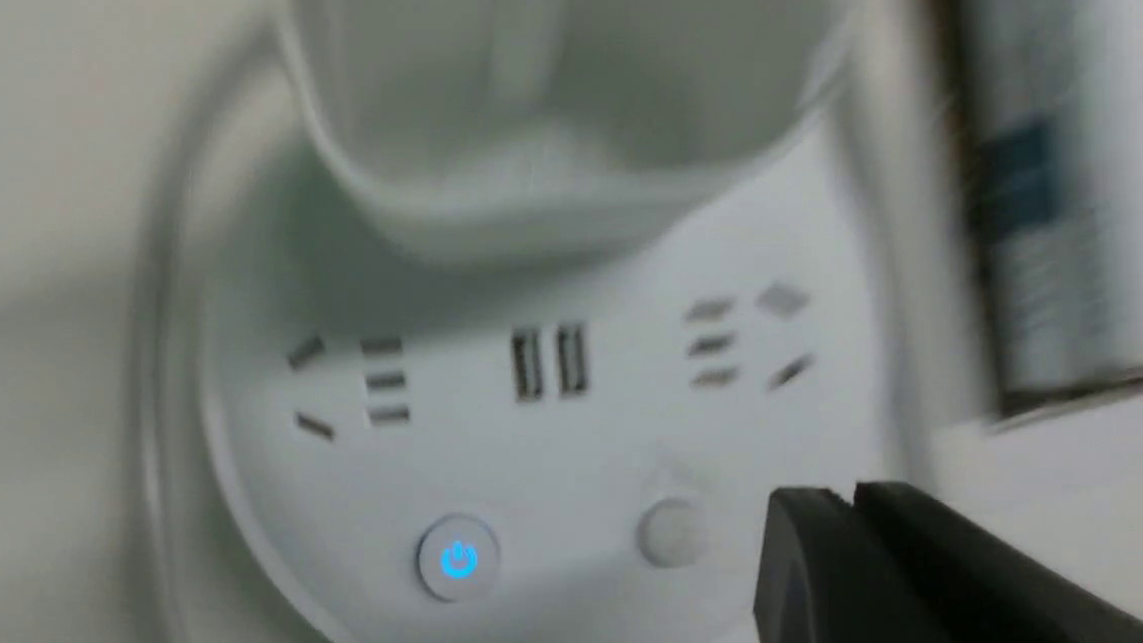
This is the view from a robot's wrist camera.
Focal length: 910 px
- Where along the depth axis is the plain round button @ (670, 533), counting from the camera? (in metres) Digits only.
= 0.186
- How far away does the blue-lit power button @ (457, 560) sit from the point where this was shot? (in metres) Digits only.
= 0.181
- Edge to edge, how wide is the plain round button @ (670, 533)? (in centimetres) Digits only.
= 1.4
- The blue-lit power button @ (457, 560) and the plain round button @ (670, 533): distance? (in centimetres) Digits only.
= 4.3
